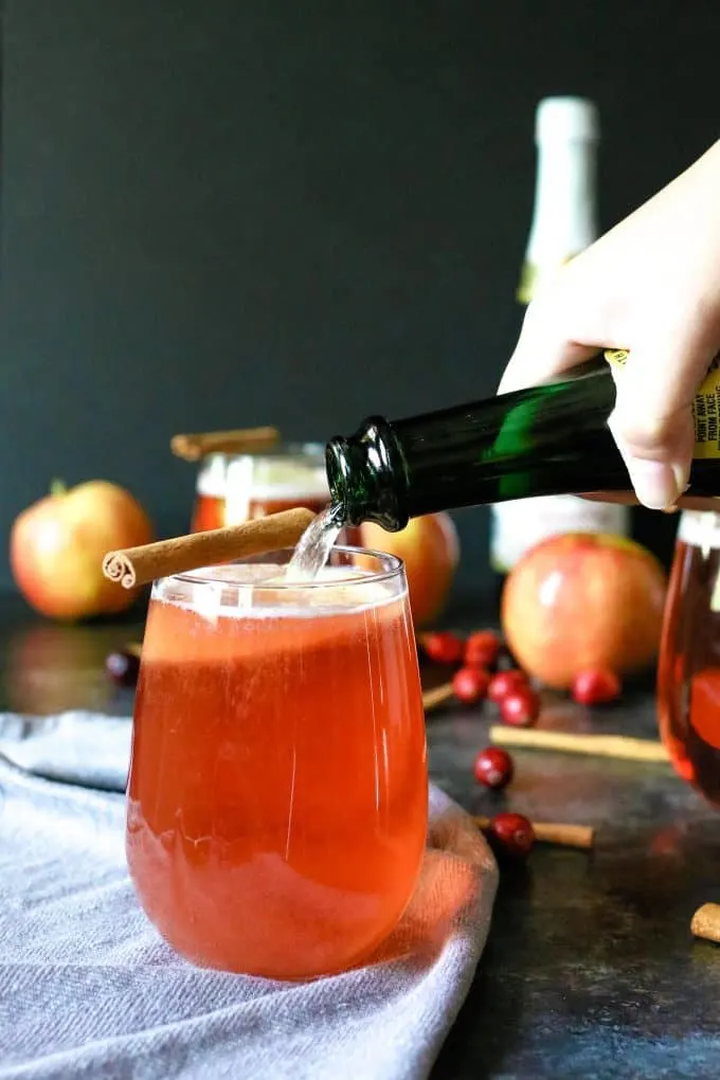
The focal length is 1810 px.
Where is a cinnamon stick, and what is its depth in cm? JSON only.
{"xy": [207, 547], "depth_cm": 54.1}
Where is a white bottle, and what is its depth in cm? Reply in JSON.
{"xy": [539, 269], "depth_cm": 102.5}
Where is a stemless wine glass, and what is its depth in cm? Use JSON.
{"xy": [279, 765], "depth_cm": 52.4}
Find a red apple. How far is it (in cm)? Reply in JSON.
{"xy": [585, 606], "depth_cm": 83.9}
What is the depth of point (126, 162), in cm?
104.9
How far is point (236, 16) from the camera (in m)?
1.029
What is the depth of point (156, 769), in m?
0.538
